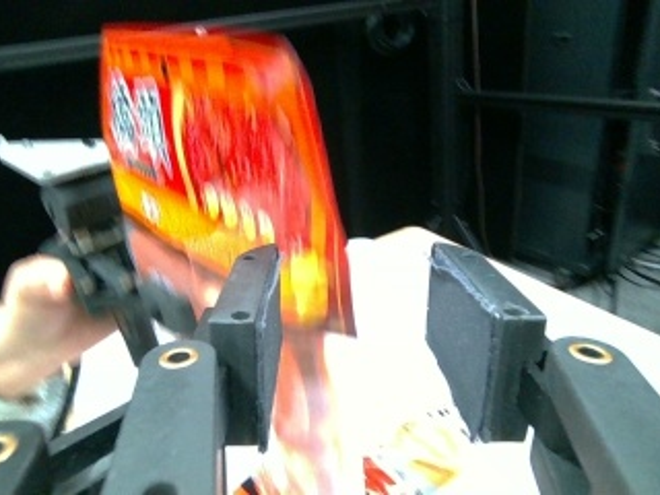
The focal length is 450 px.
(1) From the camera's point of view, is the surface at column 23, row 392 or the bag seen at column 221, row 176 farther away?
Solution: the surface at column 23, row 392
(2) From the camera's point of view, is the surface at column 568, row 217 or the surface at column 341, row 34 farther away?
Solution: the surface at column 568, row 217
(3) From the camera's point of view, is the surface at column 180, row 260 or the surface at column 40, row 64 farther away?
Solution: the surface at column 40, row 64
